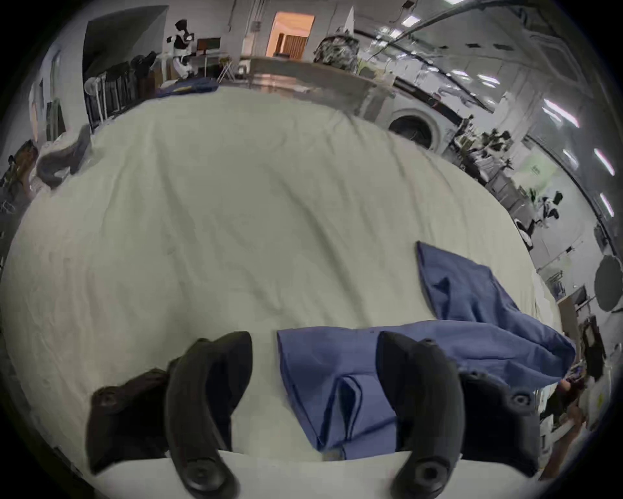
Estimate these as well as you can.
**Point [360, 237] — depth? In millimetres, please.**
221

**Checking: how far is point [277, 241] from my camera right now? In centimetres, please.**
19

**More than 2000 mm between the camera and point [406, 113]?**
no

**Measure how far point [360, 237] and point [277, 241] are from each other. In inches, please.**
4

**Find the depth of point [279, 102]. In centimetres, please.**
47

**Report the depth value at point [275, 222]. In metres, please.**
0.20

